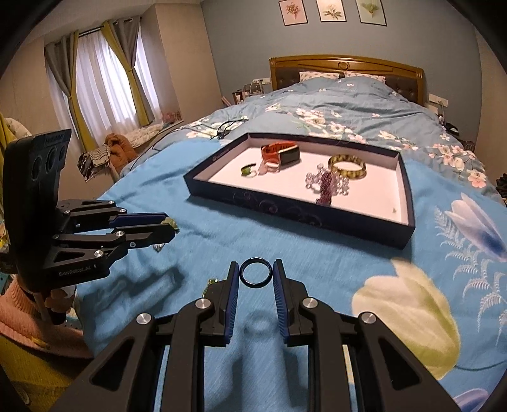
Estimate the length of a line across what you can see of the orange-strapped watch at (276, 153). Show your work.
True size ≈ 6.3 cm
Opposite edges: (261, 155), (299, 151)
Size in the image = sqrt((299 - 261)^2 + (155 - 151)^2) = 38 px
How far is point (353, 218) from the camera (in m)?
0.166
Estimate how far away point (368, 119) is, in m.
0.788
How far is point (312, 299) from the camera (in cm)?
8.0
